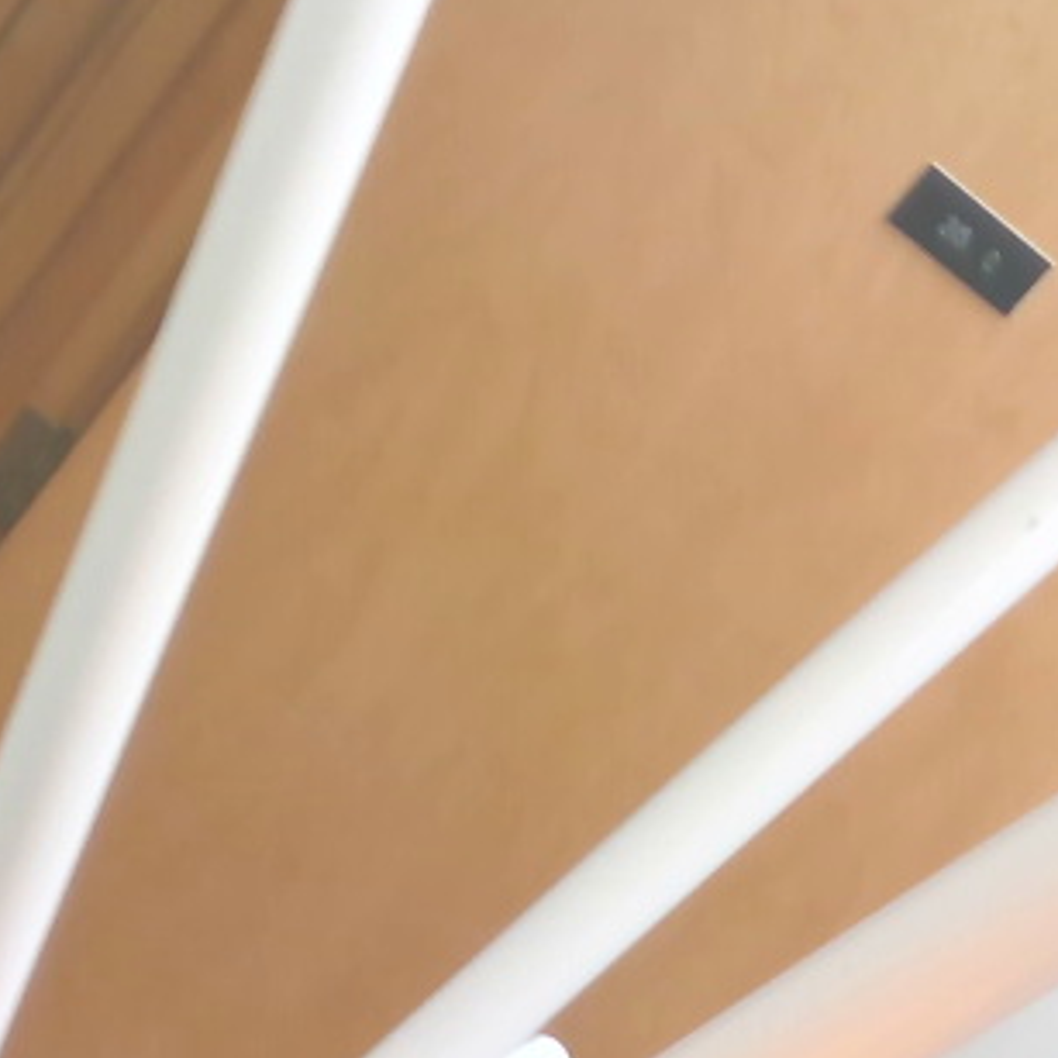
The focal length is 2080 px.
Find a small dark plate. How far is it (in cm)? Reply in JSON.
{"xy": [973, 236], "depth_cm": 151.0}
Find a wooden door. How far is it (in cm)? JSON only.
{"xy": [742, 339], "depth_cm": 152.0}
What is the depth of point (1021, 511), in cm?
38.6
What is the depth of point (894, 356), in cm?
153.6
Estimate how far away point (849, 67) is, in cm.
145.6
